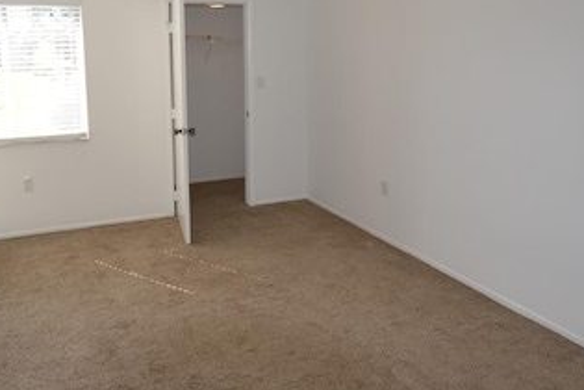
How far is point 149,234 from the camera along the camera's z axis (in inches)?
176

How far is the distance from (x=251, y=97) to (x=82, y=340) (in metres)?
2.82

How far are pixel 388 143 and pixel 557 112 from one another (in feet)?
4.82

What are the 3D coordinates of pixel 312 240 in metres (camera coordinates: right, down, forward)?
(0.15, 0.35, 4.44)

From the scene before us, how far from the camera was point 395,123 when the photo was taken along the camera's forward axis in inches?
163

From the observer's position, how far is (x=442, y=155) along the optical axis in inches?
148

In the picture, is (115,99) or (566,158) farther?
(115,99)

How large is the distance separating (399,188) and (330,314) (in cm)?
134

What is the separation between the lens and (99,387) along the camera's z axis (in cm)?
257

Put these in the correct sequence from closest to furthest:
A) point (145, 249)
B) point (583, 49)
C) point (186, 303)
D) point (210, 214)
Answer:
point (583, 49) < point (186, 303) < point (145, 249) < point (210, 214)

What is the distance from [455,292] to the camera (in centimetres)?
361

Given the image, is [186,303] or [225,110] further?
[225,110]

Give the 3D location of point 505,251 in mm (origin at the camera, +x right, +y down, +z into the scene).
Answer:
(1272, 315, 3420)

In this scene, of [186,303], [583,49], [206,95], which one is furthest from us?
[206,95]

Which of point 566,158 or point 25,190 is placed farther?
point 25,190

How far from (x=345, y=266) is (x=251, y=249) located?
75 cm

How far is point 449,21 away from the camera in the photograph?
3463 mm

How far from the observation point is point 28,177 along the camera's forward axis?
4283 millimetres

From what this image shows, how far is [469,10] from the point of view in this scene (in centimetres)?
330

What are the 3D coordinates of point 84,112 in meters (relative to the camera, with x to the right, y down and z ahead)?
(-1.81, -0.72, 4.37)

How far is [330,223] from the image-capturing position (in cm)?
485

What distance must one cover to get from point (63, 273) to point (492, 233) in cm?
288

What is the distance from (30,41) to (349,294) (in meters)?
3.16
